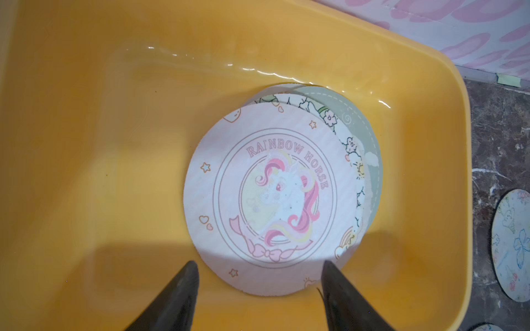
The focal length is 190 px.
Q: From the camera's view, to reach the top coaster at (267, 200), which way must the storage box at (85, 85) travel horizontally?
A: Right.
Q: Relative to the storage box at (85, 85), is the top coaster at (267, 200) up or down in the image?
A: Down.
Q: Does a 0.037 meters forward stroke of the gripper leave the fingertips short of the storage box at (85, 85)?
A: Yes.
